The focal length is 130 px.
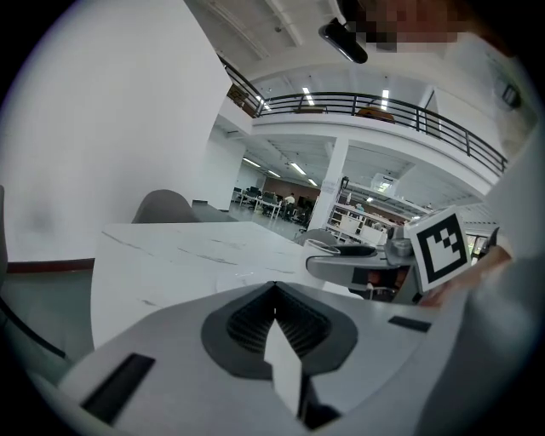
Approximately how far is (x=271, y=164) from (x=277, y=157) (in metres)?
0.52

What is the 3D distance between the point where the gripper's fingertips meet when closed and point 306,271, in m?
0.07

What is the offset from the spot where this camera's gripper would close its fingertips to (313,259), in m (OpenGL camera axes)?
(0.043, 0.001, -0.044)

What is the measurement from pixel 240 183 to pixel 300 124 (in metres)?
3.44

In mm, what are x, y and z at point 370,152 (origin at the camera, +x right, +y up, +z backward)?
(2183, 1483, -2298)

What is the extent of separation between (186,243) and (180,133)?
1.14 meters

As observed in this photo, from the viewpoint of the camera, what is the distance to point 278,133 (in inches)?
105.38

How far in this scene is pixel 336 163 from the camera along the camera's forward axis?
6.733ft

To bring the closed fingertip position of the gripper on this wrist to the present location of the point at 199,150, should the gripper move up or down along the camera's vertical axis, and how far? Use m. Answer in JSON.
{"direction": "up", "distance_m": 0.723}

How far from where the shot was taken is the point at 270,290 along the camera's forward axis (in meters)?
0.09

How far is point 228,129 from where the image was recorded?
360.5cm

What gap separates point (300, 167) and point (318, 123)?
2.26 m

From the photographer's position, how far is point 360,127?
1.75 m

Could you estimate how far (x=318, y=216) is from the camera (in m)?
2.23

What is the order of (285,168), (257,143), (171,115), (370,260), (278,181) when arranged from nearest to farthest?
(370,260), (171,115), (257,143), (285,168), (278,181)

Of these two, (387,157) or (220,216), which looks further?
(220,216)

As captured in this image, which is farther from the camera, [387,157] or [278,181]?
[278,181]

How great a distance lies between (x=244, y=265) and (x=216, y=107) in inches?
60.14

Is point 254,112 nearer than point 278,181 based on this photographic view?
Yes

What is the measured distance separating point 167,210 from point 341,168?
2428 millimetres

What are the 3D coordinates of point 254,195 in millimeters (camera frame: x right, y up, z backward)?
(-755, 886, -4971)

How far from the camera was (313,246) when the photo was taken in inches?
6.77

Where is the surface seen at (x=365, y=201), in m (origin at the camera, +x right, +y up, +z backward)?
(3.674, 0.662, -4.475)

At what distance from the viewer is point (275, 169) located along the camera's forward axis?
482.5 centimetres

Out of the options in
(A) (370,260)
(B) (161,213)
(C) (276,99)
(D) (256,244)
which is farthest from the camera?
(C) (276,99)

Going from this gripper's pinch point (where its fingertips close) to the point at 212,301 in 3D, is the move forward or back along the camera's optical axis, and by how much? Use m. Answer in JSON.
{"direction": "back", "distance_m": 0.041}

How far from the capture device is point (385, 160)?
229.6 cm
